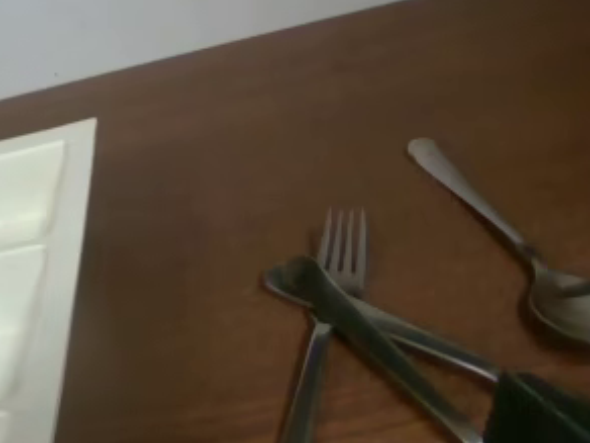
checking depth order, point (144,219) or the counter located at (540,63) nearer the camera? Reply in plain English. Going with point (144,219).
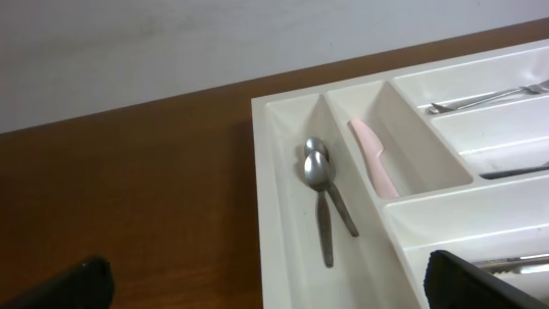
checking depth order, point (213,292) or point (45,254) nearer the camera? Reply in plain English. Going with point (213,292).
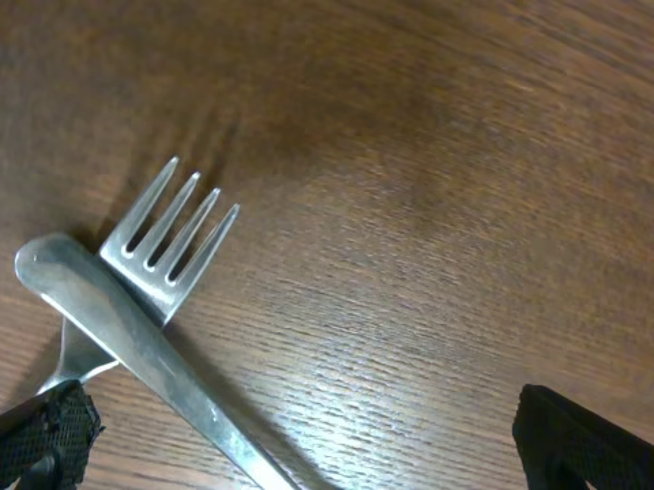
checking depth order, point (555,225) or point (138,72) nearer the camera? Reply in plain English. Going with point (138,72).
